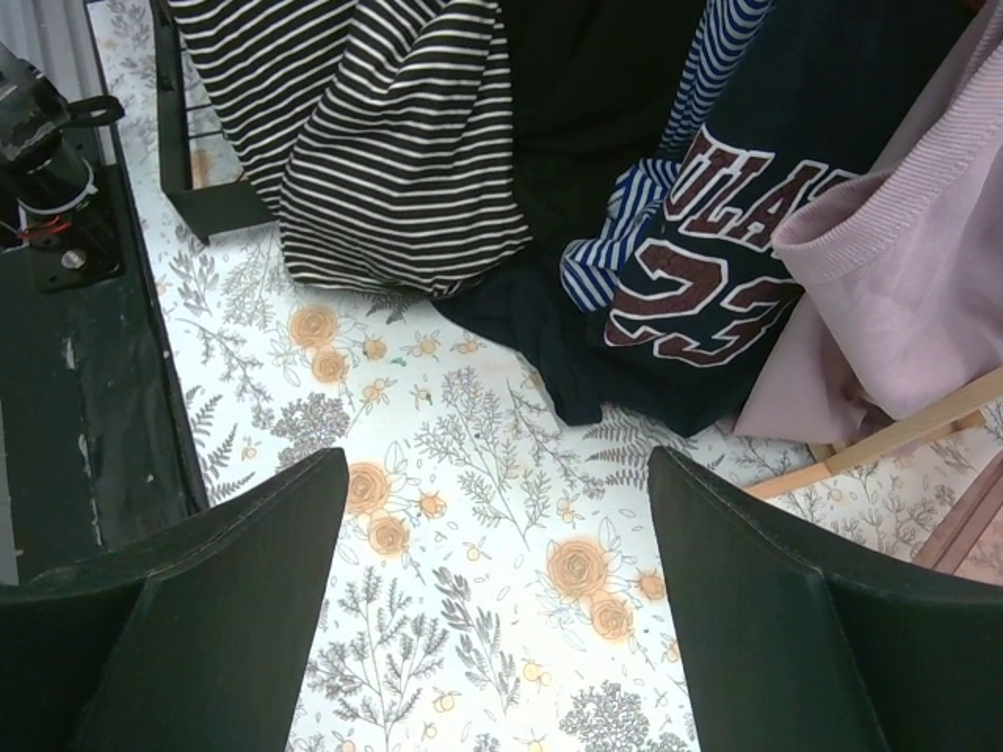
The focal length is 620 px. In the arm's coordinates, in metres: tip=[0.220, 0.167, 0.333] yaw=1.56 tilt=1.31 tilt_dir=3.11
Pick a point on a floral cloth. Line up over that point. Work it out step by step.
Floral cloth: at (496, 619)
Where the gripper would land: (474, 598)
Error right in the image ≈ 0.015 m
Error up in the image ≈ -0.014 m
Image right, in the arm's axes = (cos(yaw), sin(yaw)) = (cos(1.56), sin(1.56)) = (0.011, 1.000)
Image up, in the arm's axes = (-sin(yaw), cos(yaw)) = (-1.000, 0.011)
Move = error right × image right + error up × image up = 0.015 × (0.011, 1.000) + (-0.014) × (-1.000, 0.011) = (0.014, 0.015) m
New position = tip + move = (0.220, 0.167) + (0.014, 0.015) = (0.234, 0.182) m
Length of the move = √(0.014² + 0.015²) = 0.021 m
Lined up to begin with (within 0.02 m)? 0.021 ≥ 0.02, so no
